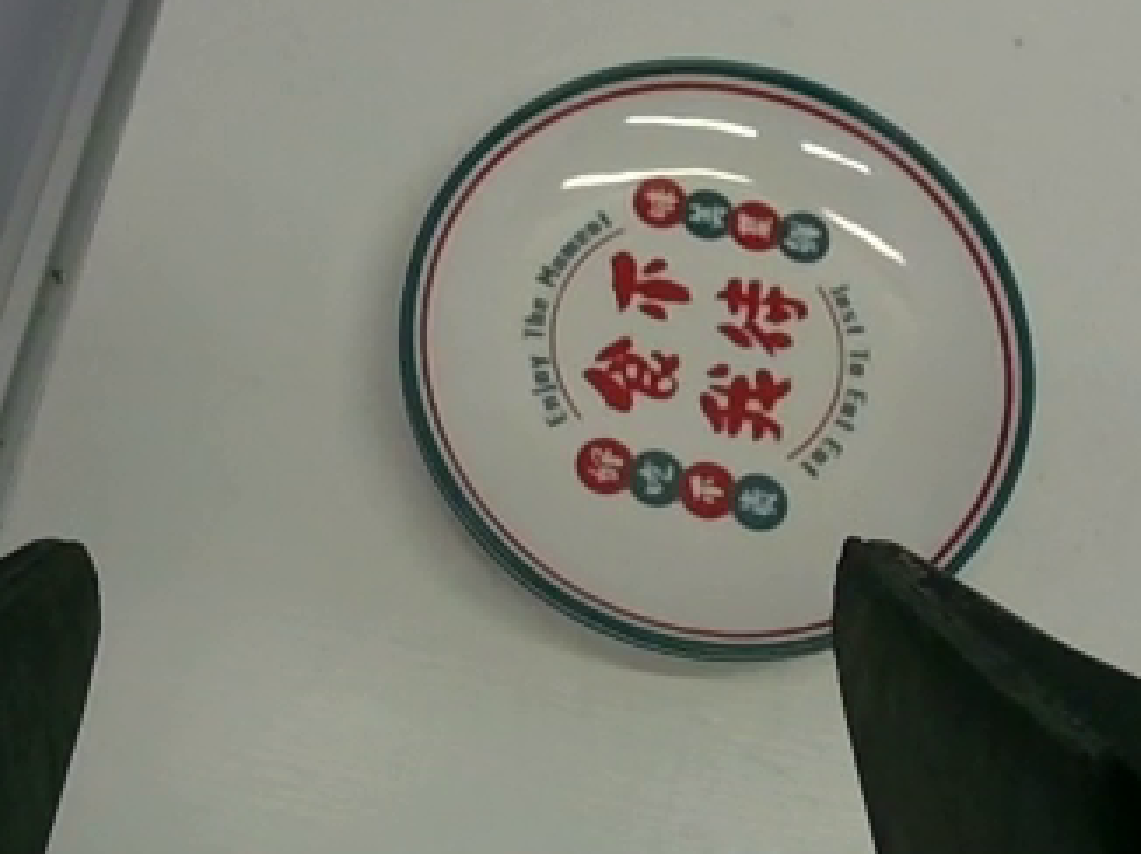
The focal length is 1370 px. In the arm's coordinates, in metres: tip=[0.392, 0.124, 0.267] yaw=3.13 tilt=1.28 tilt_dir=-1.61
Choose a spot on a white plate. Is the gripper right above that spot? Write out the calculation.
White plate: pixel (719, 341)
Spot straight below the gripper: (421, 828)
Gap right in the image: about 0.092 m
Gap up in the image: about 0.150 m
Image right, in the arm's axes = (cos(yaw), sin(yaw)) = (cos(3.13), sin(3.13)) = (-1.000, 0.012)
Image up, in the arm's axes = (-sin(yaw), cos(yaw)) = (-0.012, -1.000)
Move = gap right * image right + gap up * image up = 0.092 * (-1.000, 0.012) + 0.150 * (-0.012, -1.000) = (-0.094, -0.149) m
Goal = tip + move = (0.392, 0.124) + (-0.094, -0.149) = (0.298, -0.025) m
Length of the move = sqrt((-0.094)^2 + (-0.149)^2) = 0.176 m
Lined up (within 0.02 m)? 0.176 >= 0.02, so no
